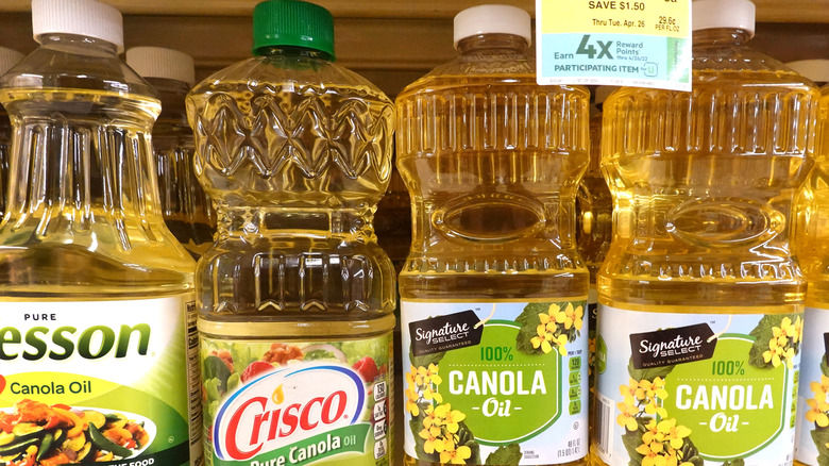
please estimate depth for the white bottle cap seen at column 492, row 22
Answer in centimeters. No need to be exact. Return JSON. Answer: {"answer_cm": 33}
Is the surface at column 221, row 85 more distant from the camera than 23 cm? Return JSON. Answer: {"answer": true}
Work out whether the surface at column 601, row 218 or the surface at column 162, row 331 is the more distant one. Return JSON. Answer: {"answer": "surface at column 601, row 218"}
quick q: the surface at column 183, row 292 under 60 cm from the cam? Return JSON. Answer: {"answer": true}
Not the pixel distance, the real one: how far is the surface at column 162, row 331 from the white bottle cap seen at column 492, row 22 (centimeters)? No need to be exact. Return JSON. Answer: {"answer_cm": 24}
